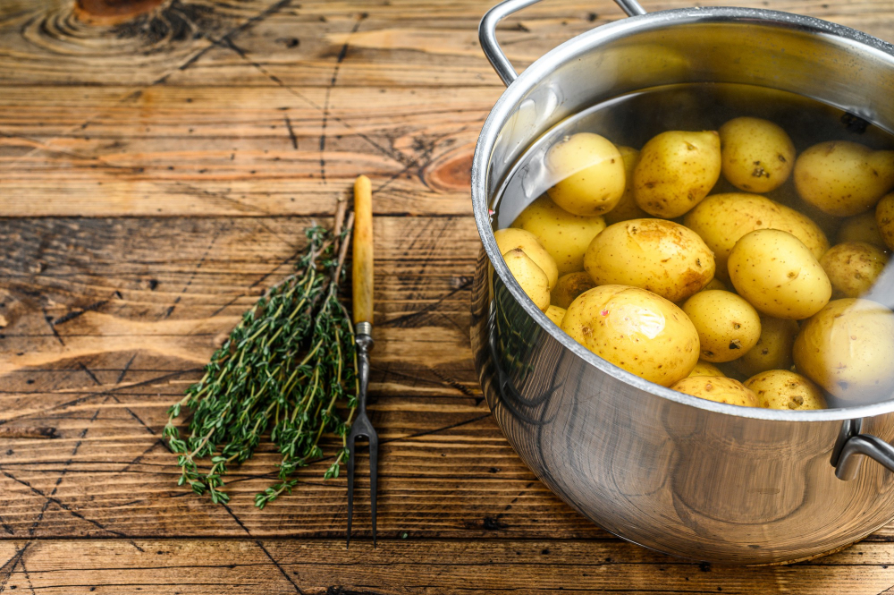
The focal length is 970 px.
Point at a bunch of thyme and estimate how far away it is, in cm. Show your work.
Location: (276, 378)
Opposite edges: (212, 499), (351, 215)
Size in the image = √((351 - 212)² + (499 - 215)²) = 316 px
Real size ≈ 17.7 cm
Depth = focal length · real size / size in the image = 970 · 17.7 / 316 = 54.3 cm
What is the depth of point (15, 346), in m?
0.58
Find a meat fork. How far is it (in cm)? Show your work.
Location: (364, 344)
Opposite edges: (348, 546), (364, 175)
Size in the image = √((364 - 348)² + (546 - 175)²) = 371 px
Real size ≈ 22.0 cm
Depth = focal length · real size / size in the image = 970 · 22.0 / 371 = 57.5 cm
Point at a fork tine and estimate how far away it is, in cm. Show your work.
Location: (373, 475)
Opposite edges: (371, 426), (373, 546)
Size in the image = √((373 - 371)² + (546 - 426)²) = 120 px
Real size ≈ 6.4 cm
Depth = focal length · real size / size in the image = 970 · 6.4 / 120 = 51.7 cm
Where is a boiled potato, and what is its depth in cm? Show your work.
Location: (746, 219)
Opposite edges: (683, 221), (824, 233)
Size in the image = √((824 - 683)² + (233 - 221)²) = 142 px
Real size ≈ 7.2 cm
Depth = focal length · real size / size in the image = 970 · 7.2 / 142 = 49.2 cm
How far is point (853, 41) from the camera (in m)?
0.48
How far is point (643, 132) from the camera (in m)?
0.52
